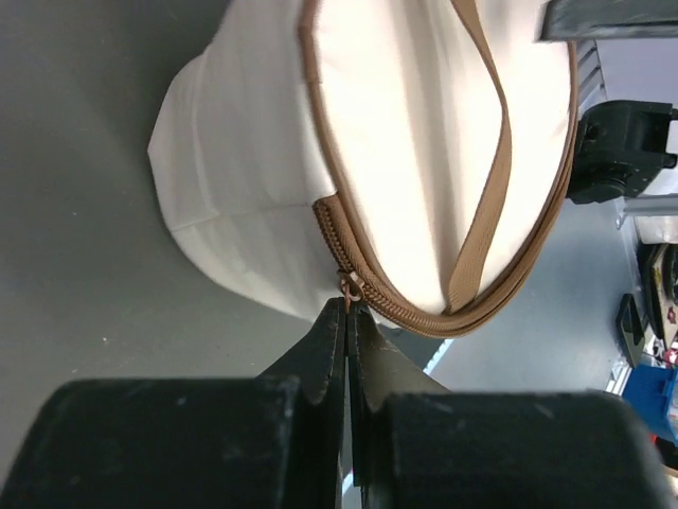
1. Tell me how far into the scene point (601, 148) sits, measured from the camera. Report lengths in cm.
It's roughly 37.5cm from the lens.
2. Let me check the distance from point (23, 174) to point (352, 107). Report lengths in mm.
The distance is about 186mm.
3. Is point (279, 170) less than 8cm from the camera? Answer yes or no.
no
